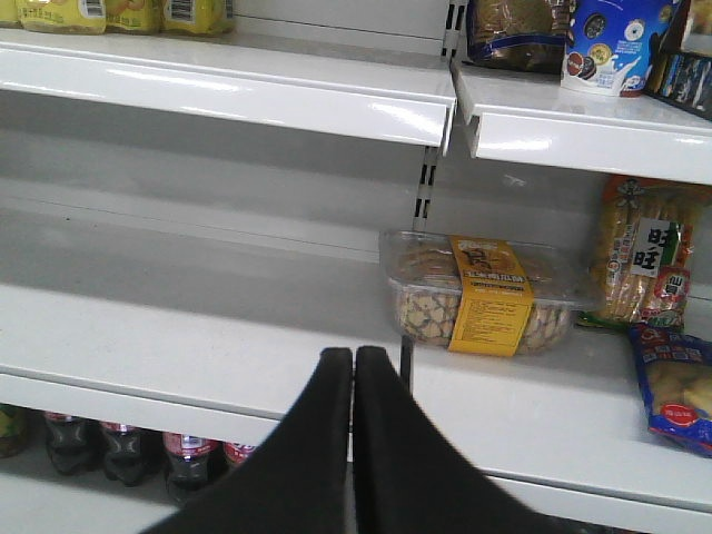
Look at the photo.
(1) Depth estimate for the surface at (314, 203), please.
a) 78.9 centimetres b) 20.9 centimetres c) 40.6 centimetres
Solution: a)
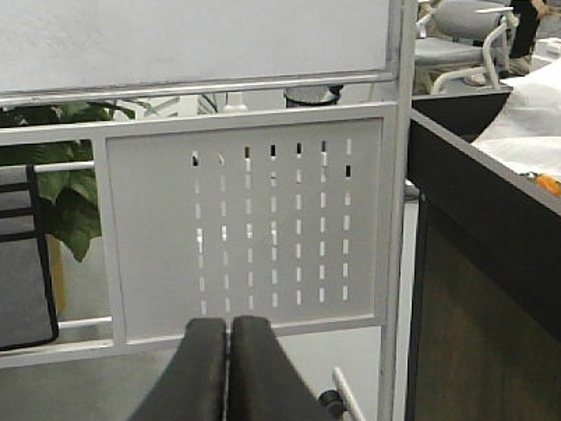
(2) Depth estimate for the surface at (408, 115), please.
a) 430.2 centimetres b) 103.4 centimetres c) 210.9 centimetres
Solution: b)
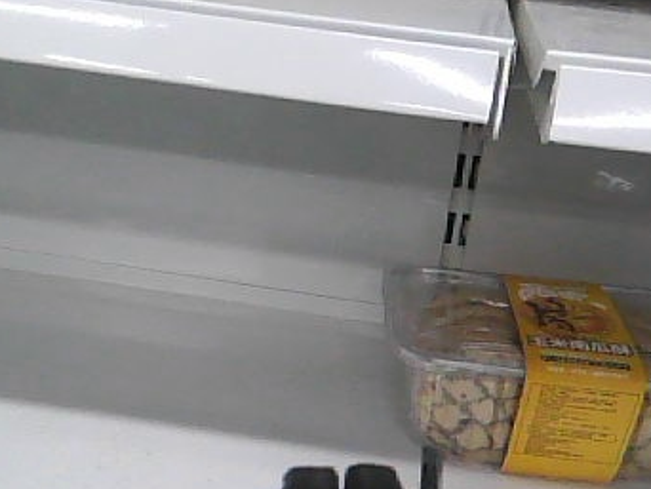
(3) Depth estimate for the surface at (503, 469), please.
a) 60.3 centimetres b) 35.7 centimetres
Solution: a)
